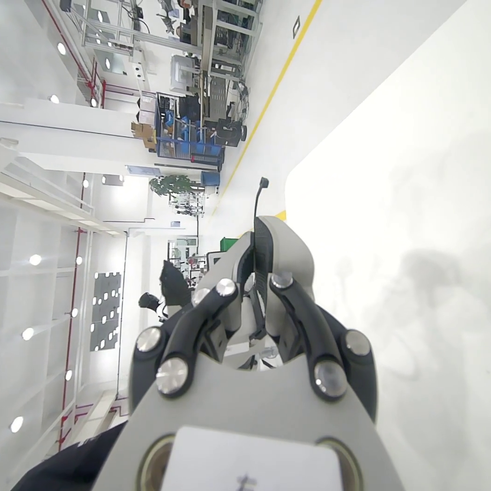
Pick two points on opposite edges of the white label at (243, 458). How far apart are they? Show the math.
Actual size ~ 3.7 cm
Opposite edges: (169, 458), (338, 458)
Size in the image = 338 - 169 = 169 px
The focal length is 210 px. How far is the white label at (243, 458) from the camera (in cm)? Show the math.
Distance = focal length * actual size / size in the image = 210 * 3.7 / 169 = 4.6 cm
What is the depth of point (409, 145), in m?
0.27
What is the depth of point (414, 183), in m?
0.26
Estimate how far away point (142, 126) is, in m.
4.19
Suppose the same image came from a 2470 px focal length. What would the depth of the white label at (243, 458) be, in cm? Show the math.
Distance = focal length * actual size / size in the image = 2470 * 3.7 / 169 = 54.1 cm
